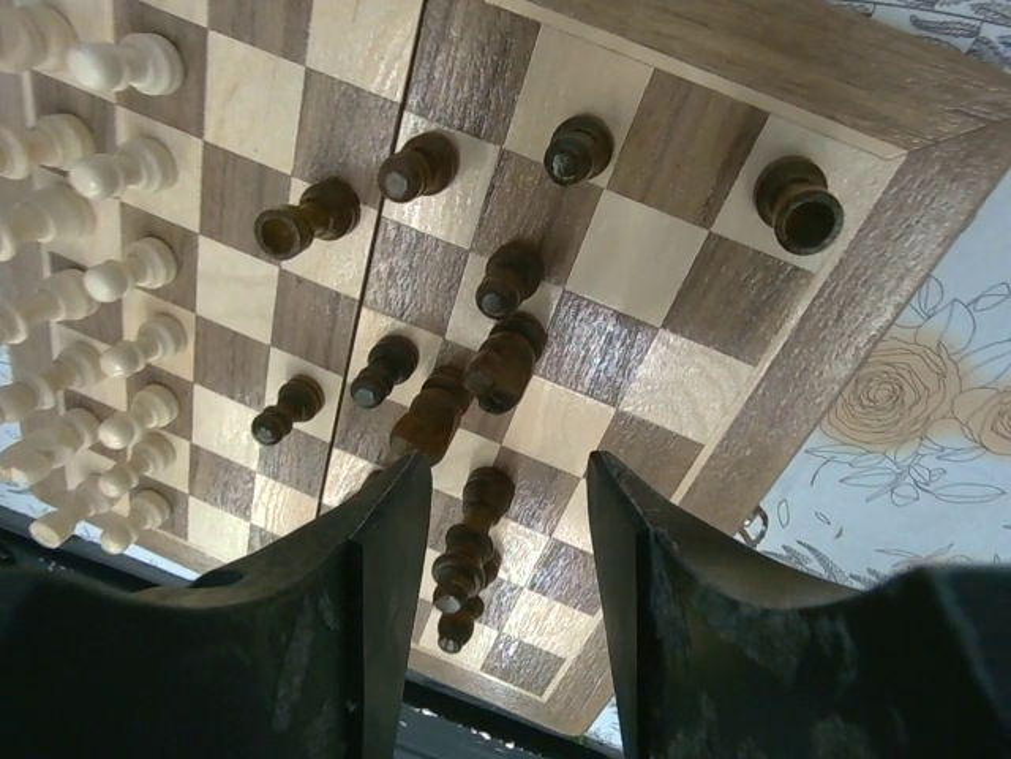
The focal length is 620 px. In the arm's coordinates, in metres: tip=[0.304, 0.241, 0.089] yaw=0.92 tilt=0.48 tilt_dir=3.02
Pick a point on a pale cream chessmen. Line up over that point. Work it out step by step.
Pale cream chessmen: at (146, 62)
Spot straight below the gripper: (549, 376)
Error right in the image ≈ -0.108 m
Error up in the image ≈ 0.090 m
Image right, in the arm's axes = (cos(yaw), sin(yaw)) = (cos(0.92), sin(0.92)) = (0.606, 0.796)
Image up, in the arm's axes = (-sin(yaw), cos(yaw)) = (-0.796, 0.606)
Move = error right * image right + error up * image up = -0.108 * (0.606, 0.796) + 0.090 * (-0.796, 0.606) = (-0.137, -0.031) m
New position = tip + move = (0.304, 0.241) + (-0.137, -0.031) = (0.167, 0.210) m
Length of the move = sqrt((-0.137)^2 + (-0.031)^2) = 0.140 m
Lined up already (within 0.02 m)? 0.140 >= 0.02, so no
